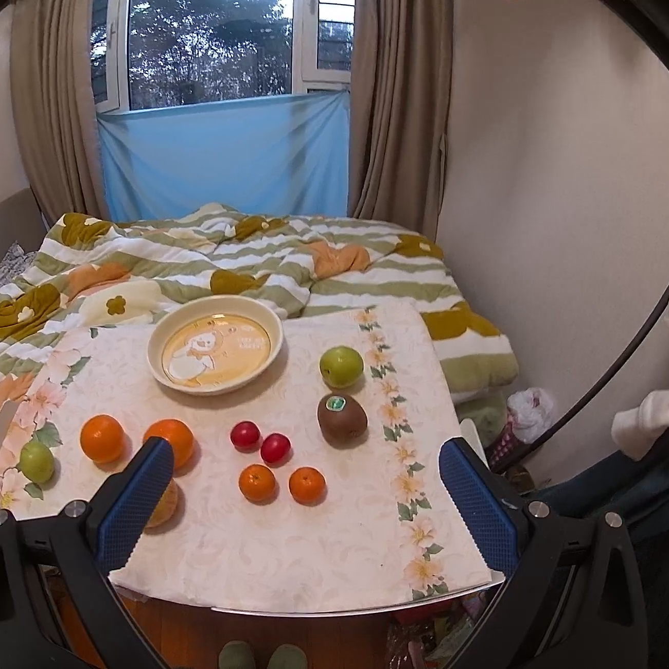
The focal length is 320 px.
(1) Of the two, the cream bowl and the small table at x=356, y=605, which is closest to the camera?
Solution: Going with the small table.
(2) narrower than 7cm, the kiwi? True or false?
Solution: true
